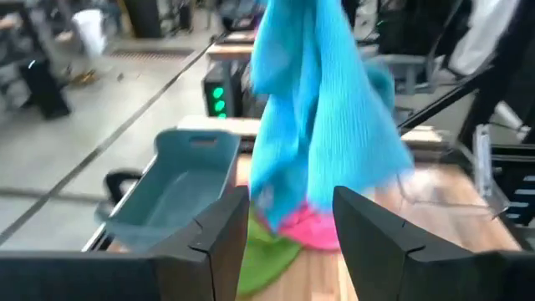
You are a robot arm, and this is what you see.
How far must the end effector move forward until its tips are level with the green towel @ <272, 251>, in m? about 0.279 m
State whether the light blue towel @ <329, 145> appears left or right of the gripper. right
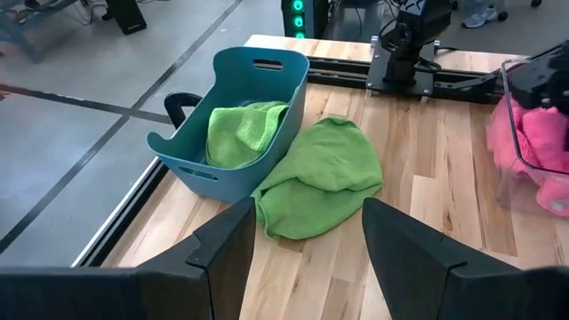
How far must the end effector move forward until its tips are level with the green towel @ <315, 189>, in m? about 0.288 m
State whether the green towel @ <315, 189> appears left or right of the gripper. right
